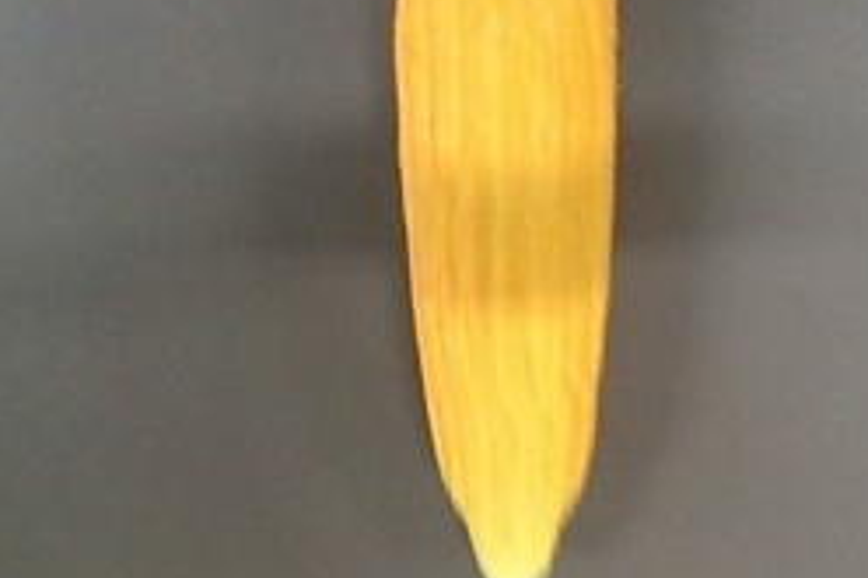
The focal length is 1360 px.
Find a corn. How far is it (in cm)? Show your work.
Pixel: (505, 15)
Edges: (404, 199), (610, 199)
Size in the image = 610 - 404 = 206 px
Physical size ≈ 4.9 cm
Depth = focal length * physical size / size in the image = 1360 * 4.9 / 206 = 32.3 cm
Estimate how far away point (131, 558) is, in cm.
40.1
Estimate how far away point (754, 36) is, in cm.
33.3
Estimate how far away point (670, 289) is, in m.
0.358
